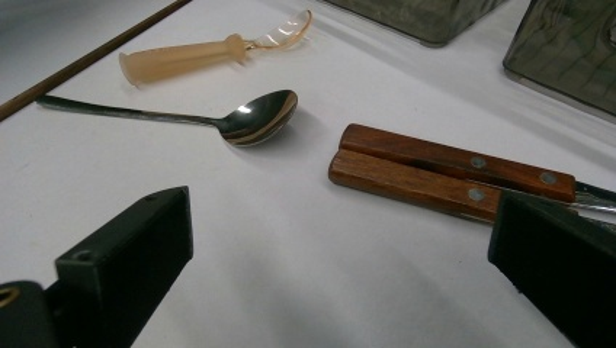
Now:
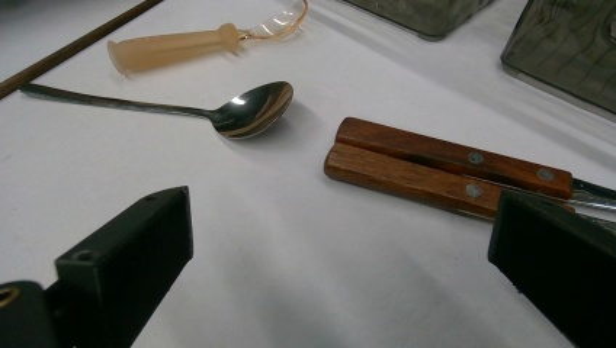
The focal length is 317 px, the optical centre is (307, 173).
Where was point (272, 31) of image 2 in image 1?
[277, 41]
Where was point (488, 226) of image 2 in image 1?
[490, 229]
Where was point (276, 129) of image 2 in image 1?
[282, 136]
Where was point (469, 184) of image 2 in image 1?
[472, 189]
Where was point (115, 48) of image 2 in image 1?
[126, 60]
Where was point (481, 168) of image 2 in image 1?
[483, 173]
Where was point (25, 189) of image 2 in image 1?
[41, 196]
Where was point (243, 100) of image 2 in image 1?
[249, 109]
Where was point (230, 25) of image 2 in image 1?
[236, 35]
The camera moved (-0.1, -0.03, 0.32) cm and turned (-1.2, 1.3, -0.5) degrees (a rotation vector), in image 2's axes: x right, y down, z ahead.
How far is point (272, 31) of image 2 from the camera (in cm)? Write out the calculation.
Match in image 1: (277, 41)
Lens distortion: small
With the camera's turn undone = (277, 41) rotated by (1.2, -1.3, 0.5) degrees = (271, 33)
Disparity in y = 33 - 31 = 2 px, too small to triangulate
Estimated depth: about 21.7 cm
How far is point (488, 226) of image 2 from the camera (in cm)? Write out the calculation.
Match in image 1: (490, 229)
Lens distortion: small
With the camera's turn undone = (490, 229) rotated by (1.2, -1.3, 0.5) degrees = (479, 223)
Disparity in x = 479 - 488 = -9 px, too small to triangulate
Estimated depth: about 12.5 cm
